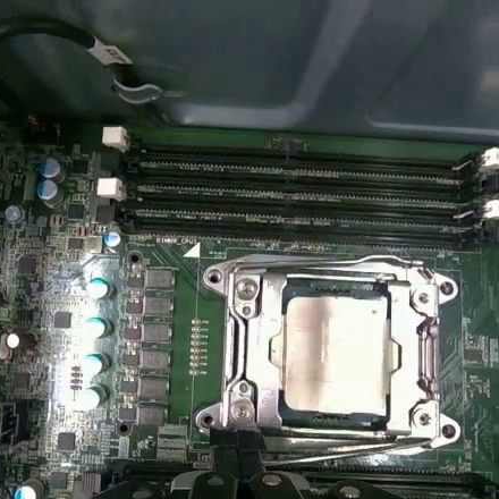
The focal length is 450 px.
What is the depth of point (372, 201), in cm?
18.6
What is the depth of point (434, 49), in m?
0.135
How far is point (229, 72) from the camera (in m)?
0.157
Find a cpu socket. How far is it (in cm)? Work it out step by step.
Location: (331, 368)
Edges: (223, 354), (437, 356)
Size in pixels = sqrt((437 - 223)^2 + (356 - 354)^2) = 214 px
Real size ≈ 8.4 cm
Distance from the camera = focal length * real size / size in pixels = 450 * 8.4 / 214 = 17.7 cm
